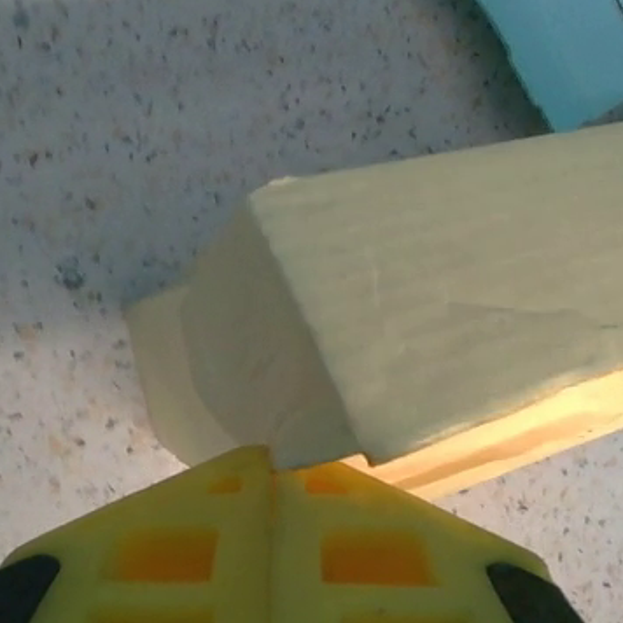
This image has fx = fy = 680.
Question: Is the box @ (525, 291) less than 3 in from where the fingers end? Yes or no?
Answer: yes

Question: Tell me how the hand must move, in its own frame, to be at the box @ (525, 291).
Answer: right: 1.4 in / up: 0.9 in / forward: 0.5 in

